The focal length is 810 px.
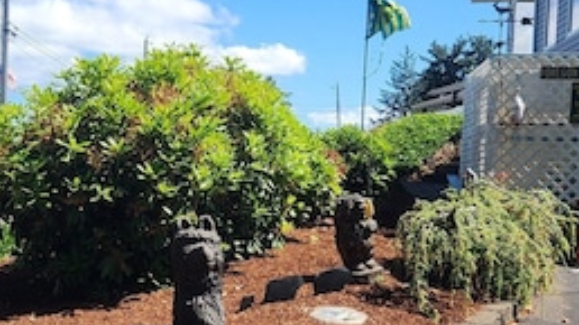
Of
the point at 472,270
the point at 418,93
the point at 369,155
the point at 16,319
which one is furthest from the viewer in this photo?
the point at 418,93

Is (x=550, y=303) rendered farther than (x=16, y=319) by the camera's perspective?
Yes

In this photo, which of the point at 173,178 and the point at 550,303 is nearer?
the point at 173,178

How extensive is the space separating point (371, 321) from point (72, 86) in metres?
3.14

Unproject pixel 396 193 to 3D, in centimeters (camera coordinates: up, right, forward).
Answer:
(-44, 138, 1130)

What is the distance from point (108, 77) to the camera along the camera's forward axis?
6.71 meters

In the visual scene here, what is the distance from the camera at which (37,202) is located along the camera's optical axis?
5.94 m

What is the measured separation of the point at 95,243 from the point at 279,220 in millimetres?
2185

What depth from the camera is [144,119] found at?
6149mm

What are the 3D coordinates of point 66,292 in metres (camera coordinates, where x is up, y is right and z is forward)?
(-1.04, -1.78, 6.22)

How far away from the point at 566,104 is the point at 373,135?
2.48 metres

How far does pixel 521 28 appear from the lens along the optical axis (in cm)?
2232

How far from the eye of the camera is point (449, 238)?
6702 mm

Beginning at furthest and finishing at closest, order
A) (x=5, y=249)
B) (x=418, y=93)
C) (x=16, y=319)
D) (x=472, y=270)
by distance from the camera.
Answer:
1. (x=418, y=93)
2. (x=5, y=249)
3. (x=472, y=270)
4. (x=16, y=319)

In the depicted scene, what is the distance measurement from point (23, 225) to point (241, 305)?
1.87 m

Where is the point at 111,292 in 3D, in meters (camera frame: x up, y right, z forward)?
(-1.01, -1.38, 6.08)

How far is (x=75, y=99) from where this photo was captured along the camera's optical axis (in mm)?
6728

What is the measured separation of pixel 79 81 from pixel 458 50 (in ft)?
144

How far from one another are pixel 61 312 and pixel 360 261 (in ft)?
8.21

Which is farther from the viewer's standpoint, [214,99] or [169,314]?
[214,99]

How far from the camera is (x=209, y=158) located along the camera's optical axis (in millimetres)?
6322

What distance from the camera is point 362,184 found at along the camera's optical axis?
1123 cm

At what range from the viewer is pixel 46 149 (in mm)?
6132
